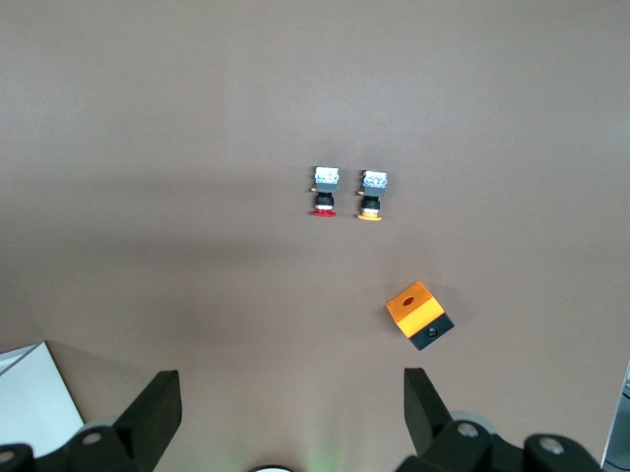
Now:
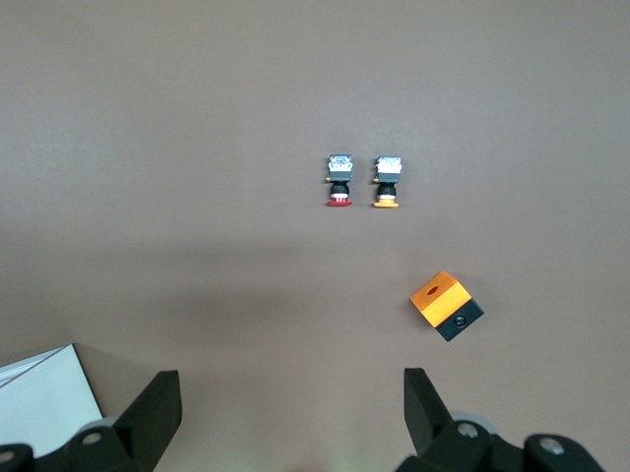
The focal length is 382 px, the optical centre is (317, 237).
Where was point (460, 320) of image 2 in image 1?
[432, 331]
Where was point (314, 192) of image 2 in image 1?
[299, 200]
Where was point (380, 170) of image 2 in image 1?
[366, 184]
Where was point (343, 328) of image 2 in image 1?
[320, 331]
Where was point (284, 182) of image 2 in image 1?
[269, 188]
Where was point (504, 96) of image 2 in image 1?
[491, 116]
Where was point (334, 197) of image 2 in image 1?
[318, 208]
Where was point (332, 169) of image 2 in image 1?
[318, 181]
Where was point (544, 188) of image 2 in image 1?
[520, 207]
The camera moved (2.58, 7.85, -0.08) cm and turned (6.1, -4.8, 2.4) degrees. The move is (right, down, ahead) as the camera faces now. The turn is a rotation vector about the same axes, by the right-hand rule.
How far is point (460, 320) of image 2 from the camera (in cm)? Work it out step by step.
Same point in image 1: (432, 331)
Lens distortion: small
Corrected for the turn = (432, 331) rotated by (-6.1, 4.8, -2.4) degrees = (477, 373)
Parallax in y = 373 - 320 = 53 px
Pixels from centre = 373 - 237 = 136 px
Depth = (focal length × move down - pixels from centre × move ahead) / parallax = (382 × 7.85 - 136 × (-0.08)) / 53 = (2998.7 - (-10.88)) / 53 = 3009.58 / 53 = 56.8 cm
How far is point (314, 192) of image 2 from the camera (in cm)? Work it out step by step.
Same point in image 1: (299, 200)
Lens distortion: small
Corrected for the turn = (299, 200) rotated by (-6.1, 4.8, -2.4) degrees = (330, 241)
Parallax in y = 241 - 192 = 49 px
Pixels from centre = 241 - 237 = 4 px
Depth = (focal length × move down - pixels from centre × move ahead) / parallax = (382 × 7.85 - 4 × (-0.08)) / 49 = (2998.7 - (-0.32)) / 49 = 2999.02 / 49 = 61.2 cm
